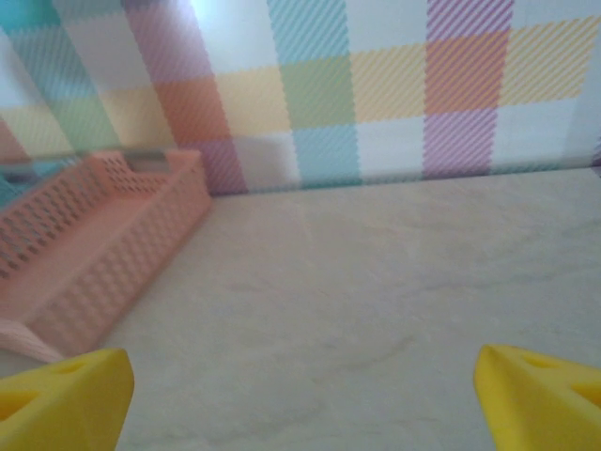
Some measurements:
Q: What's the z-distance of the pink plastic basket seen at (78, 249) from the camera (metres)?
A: approximately 0.500 metres
